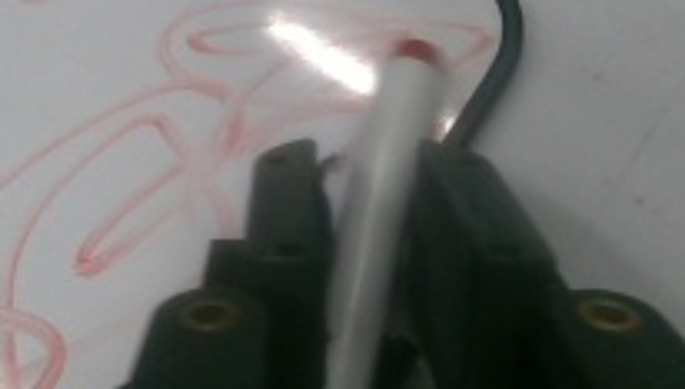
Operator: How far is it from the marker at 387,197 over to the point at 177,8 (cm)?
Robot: 6.7 cm
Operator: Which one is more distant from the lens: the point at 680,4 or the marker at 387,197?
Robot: The point at 680,4 is the farther one.
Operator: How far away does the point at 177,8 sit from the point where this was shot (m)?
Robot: About 0.139 m.
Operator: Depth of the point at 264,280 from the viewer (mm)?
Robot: Maybe 75 mm.
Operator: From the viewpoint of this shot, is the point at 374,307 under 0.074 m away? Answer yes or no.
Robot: No.
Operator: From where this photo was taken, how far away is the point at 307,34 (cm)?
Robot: About 13.3 cm from the camera.
